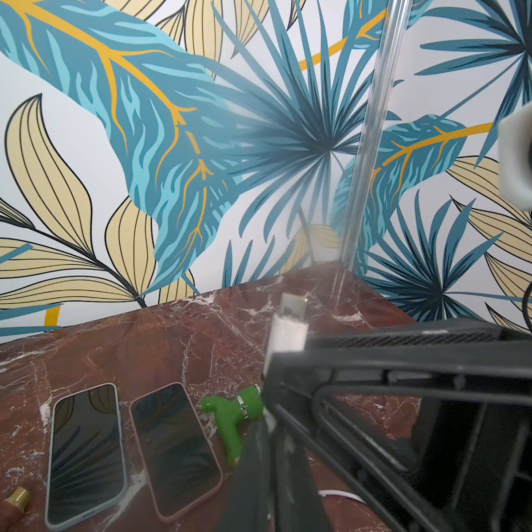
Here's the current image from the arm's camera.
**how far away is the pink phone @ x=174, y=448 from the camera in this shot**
35.9 cm

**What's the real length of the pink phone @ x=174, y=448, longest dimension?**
14.6 cm

